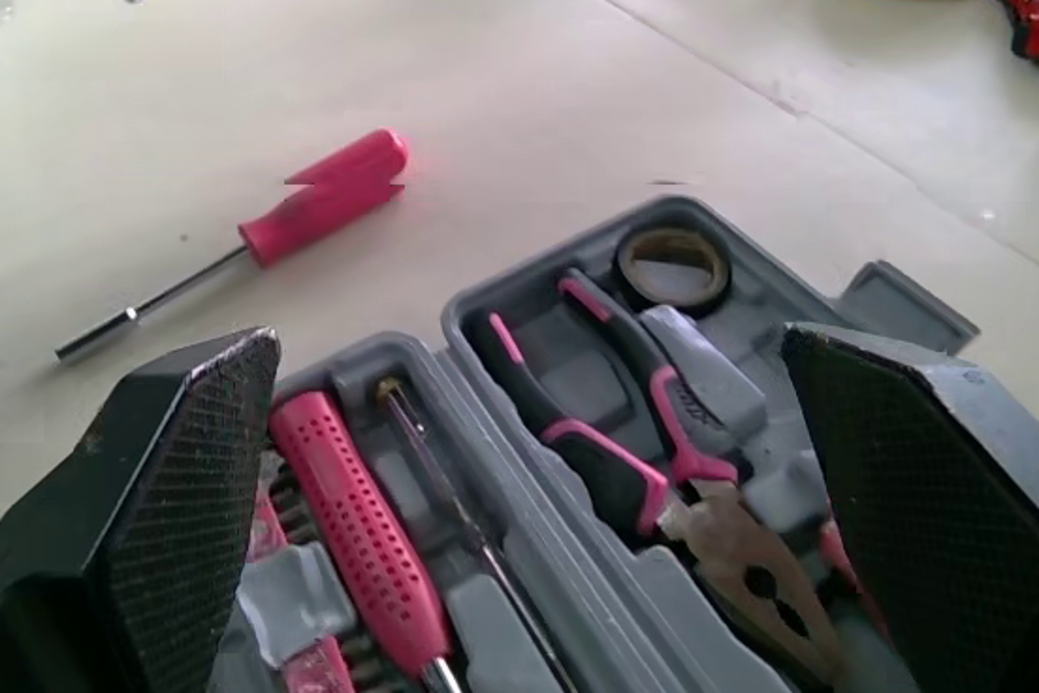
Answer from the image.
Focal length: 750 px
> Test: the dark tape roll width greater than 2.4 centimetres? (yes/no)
yes
